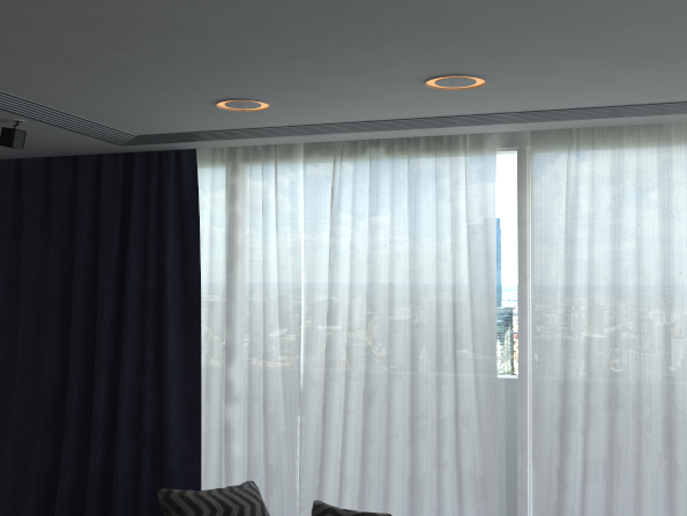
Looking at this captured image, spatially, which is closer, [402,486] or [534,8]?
[534,8]

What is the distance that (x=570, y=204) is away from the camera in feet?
17.2

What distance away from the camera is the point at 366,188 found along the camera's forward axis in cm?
576

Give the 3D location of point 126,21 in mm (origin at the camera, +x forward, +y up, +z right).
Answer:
(3358, 791, -725)

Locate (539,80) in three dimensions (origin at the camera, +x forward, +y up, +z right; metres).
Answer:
(4.20, 0.73, 0.80)

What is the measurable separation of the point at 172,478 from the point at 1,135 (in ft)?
7.22

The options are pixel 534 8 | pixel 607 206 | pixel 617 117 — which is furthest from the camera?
pixel 607 206

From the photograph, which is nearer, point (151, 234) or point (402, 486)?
point (402, 486)

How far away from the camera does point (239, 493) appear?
16.4 feet

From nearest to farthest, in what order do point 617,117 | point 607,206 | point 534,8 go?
1. point 534,8
2. point 617,117
3. point 607,206

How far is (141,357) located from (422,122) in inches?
88.4

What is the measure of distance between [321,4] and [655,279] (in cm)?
273

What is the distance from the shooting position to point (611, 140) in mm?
5230

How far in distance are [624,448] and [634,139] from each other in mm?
1550

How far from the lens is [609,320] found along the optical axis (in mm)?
5196

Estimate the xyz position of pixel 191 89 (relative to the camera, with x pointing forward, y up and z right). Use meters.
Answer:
(4.38, 0.73, -0.66)

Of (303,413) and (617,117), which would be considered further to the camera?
(303,413)

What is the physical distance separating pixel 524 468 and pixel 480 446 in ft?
0.83

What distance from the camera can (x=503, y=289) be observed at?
5.54 meters

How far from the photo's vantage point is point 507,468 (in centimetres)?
549

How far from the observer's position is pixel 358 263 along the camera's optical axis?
573 centimetres

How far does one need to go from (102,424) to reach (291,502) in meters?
1.25

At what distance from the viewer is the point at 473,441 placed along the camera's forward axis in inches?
215
